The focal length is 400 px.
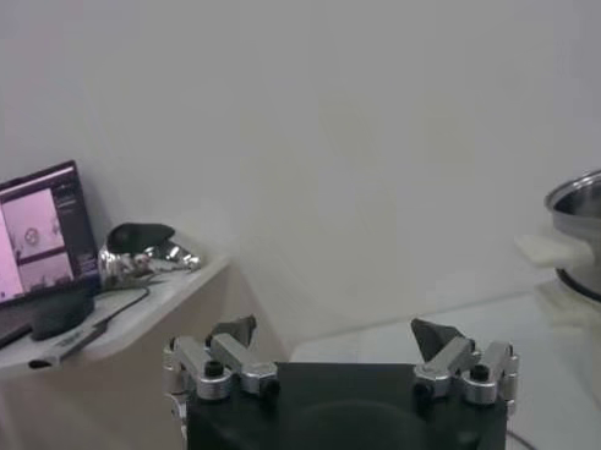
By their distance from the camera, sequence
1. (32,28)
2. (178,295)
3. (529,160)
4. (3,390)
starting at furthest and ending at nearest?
(3,390)
(32,28)
(529,160)
(178,295)

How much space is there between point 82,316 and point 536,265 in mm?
594

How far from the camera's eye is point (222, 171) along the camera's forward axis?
0.765 meters

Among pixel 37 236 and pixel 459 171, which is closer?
pixel 459 171

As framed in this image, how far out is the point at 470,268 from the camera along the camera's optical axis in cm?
71.0

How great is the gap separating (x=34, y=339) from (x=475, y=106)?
29.69 inches

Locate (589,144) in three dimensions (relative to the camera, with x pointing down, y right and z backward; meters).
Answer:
(-0.132, 0.477, -0.637)

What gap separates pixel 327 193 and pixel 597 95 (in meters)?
0.469

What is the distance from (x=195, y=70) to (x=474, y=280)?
2.079 feet

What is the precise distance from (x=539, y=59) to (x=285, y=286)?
588 millimetres

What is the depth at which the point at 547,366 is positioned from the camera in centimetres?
49.6

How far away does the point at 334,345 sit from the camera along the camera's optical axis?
73.9 centimetres

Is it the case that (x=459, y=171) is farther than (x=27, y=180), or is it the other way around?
(x=27, y=180)

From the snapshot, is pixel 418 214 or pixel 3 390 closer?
pixel 418 214

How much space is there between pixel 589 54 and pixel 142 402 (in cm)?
108.0

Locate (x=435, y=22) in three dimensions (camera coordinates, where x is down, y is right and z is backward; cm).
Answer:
(-33.1, 22.1, -64.6)

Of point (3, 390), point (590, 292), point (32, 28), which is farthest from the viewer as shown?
point (3, 390)

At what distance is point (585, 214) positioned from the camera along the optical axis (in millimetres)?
429

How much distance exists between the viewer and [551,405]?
1.423 ft

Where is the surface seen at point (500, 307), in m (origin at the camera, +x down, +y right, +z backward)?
(0.143, 0.346, -0.679)

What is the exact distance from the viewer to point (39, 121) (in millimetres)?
819

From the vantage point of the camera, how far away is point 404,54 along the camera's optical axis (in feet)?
2.182

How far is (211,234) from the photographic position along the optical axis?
79.2cm
